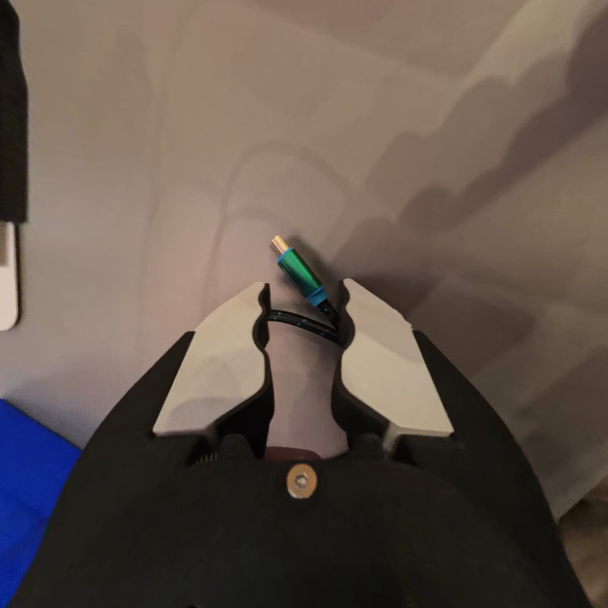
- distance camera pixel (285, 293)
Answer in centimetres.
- About 15.5 cm.
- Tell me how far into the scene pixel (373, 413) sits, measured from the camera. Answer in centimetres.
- 6.5 cm or so.
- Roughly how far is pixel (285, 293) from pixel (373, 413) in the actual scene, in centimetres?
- Straight line: 10.0 cm.
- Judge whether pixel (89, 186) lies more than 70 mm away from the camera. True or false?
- True.
